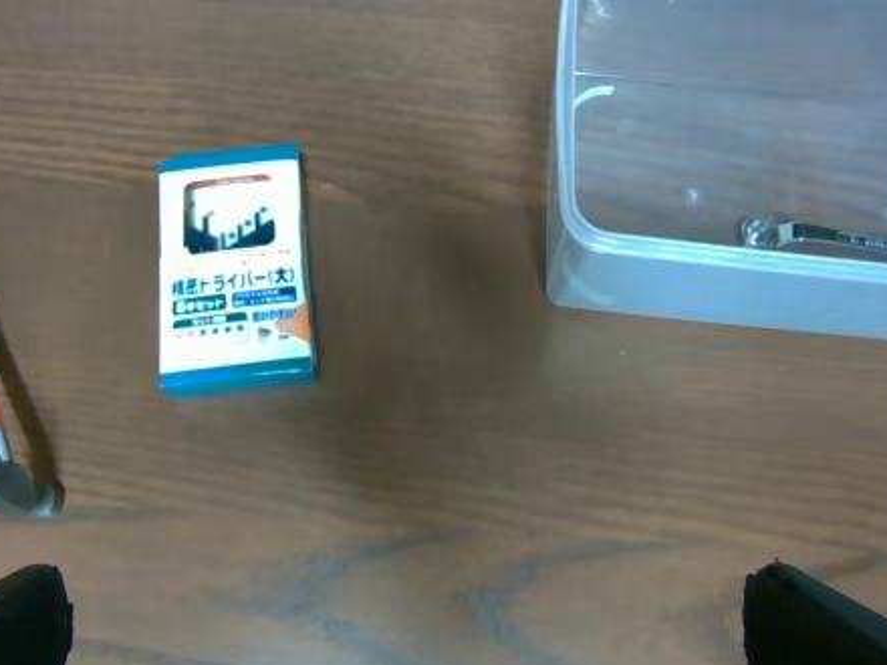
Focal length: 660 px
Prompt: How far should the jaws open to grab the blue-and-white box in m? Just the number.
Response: 0.077

